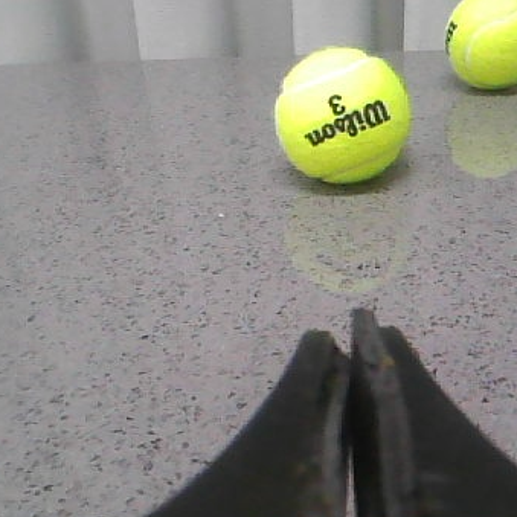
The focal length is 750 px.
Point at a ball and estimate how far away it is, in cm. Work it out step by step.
Pixel: (343, 104)
Edges: (342, 48), (342, 183)
Size in pixels = 183 - 48 = 135 px
Actual size ≈ 6.8 cm
Depth = focal length · actual size / size in pixels = 750 · 6.8 / 135 = 37.8 cm
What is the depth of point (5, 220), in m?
0.383
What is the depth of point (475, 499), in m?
0.071
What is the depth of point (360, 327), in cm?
12.3
